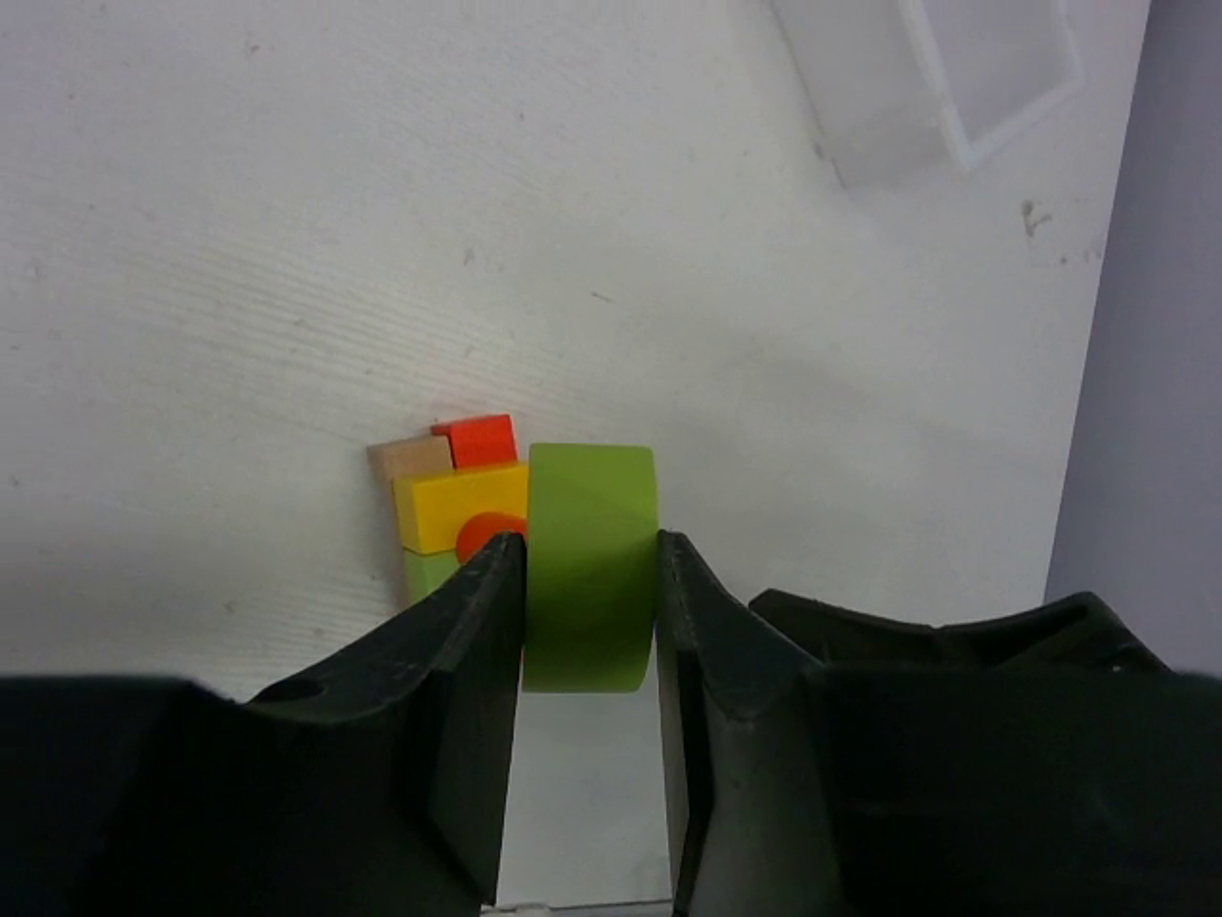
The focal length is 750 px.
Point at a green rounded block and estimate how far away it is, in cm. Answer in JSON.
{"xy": [592, 505], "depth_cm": 13.8}
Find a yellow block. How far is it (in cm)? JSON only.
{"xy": [434, 505], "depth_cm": 25.1}
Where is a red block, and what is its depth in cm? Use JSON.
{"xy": [482, 440], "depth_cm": 28.4}
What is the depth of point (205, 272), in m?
0.254
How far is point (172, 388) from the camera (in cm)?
25.1
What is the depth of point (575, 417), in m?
0.331
